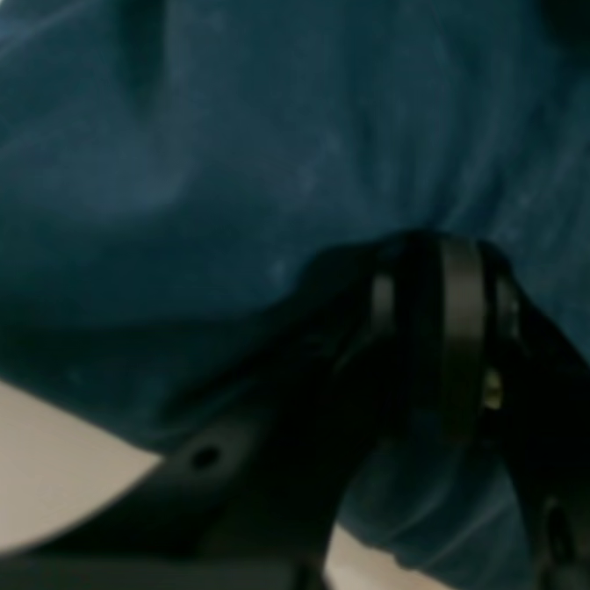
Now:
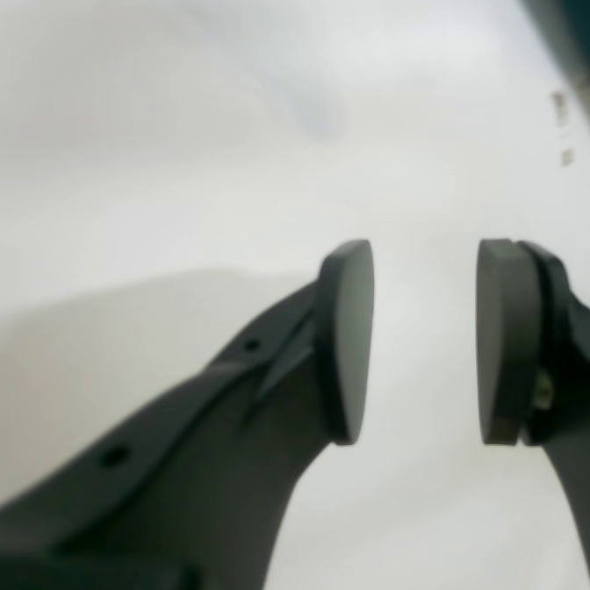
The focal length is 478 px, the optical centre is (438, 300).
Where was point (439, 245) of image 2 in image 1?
hidden
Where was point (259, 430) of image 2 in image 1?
on the gripper
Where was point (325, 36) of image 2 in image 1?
out of view
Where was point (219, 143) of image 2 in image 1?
out of view
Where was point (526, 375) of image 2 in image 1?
on the gripper
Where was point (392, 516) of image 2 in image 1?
out of view
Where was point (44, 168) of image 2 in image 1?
out of view
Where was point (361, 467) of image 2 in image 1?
out of view
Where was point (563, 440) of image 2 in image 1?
on the gripper
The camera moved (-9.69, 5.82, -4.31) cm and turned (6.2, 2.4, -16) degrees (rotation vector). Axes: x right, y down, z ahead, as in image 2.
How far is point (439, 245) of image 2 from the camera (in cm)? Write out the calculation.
Match in image 1: hidden, so can't triangulate
Depth by eye ≈ 15.0 cm
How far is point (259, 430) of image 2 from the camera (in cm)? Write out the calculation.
Match in image 1: it moves with the camera, so can't triangulate
Depth by eye ≈ 7.4 cm
